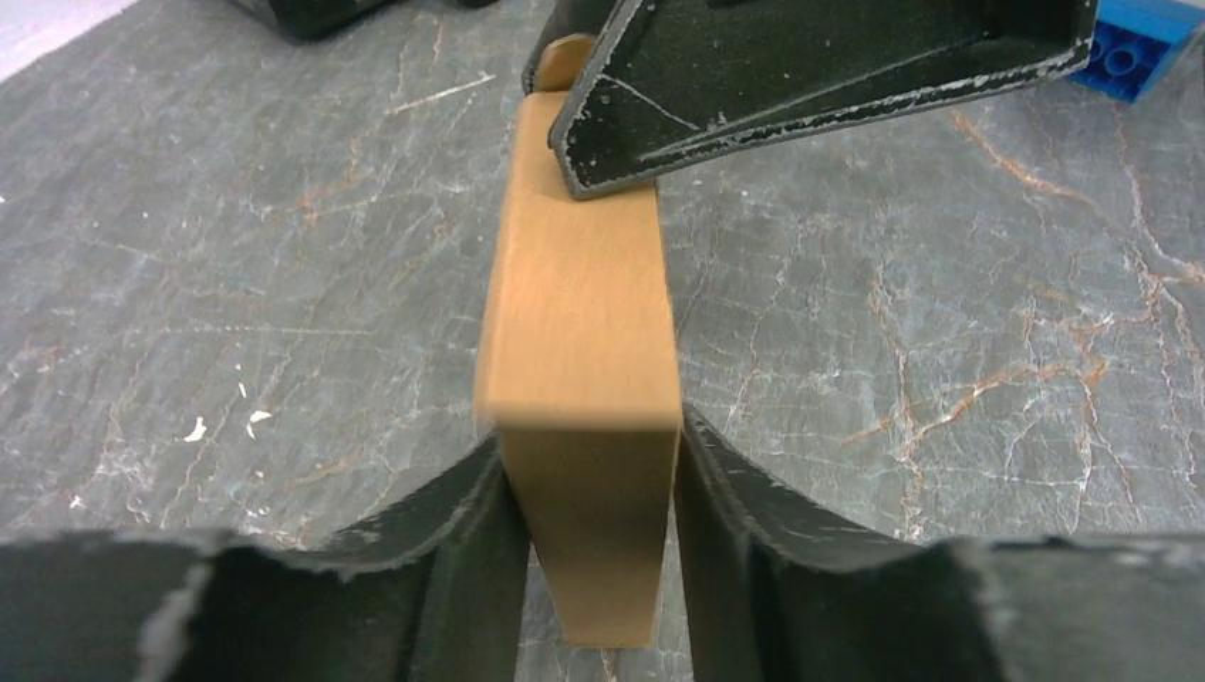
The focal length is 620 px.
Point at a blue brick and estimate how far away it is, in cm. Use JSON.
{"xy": [1131, 70], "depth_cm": 30.9}
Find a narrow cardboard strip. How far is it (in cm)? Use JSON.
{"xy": [579, 394], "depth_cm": 8.8}
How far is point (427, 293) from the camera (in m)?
0.277
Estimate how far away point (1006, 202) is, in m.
0.280
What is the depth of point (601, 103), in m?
0.100
